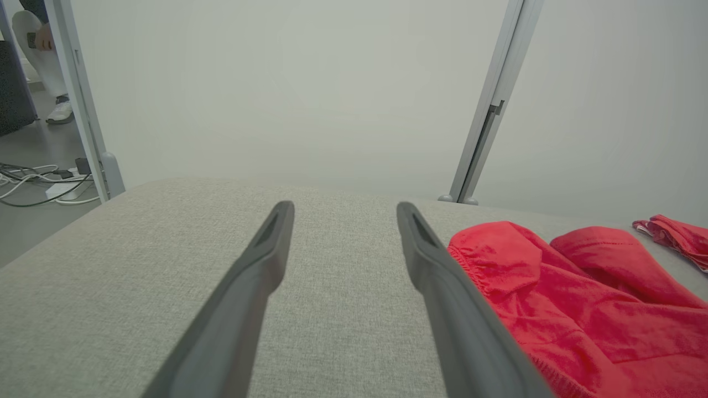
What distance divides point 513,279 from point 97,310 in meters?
0.34

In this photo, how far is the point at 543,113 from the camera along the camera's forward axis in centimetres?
64.3

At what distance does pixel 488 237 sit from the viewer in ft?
0.84

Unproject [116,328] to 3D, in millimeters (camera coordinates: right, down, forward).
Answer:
(-177, 103, 196)

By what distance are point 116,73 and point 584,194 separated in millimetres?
1275

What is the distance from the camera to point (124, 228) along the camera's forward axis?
307mm

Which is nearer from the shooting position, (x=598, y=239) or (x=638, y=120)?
(x=598, y=239)

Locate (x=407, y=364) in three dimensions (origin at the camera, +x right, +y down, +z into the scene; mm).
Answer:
(39, 125, 195)

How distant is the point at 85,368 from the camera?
0.17 metres

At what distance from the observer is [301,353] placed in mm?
194

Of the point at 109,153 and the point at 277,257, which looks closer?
the point at 277,257

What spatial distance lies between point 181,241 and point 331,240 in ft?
0.53

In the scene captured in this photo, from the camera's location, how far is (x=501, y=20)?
0.56m

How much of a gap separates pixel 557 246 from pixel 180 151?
861 millimetres

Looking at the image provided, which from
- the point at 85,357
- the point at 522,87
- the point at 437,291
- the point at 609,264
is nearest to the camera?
the point at 437,291

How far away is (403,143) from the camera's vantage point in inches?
27.57

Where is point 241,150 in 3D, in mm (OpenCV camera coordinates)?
(-304, -112, 741)

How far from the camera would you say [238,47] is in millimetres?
619

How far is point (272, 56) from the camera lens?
62.3 cm

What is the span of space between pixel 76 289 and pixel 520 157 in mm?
840

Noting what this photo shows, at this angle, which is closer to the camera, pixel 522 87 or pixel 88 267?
pixel 88 267

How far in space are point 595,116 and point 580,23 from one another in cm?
22.2

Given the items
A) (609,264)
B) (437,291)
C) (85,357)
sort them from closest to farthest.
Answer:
(437,291)
(85,357)
(609,264)
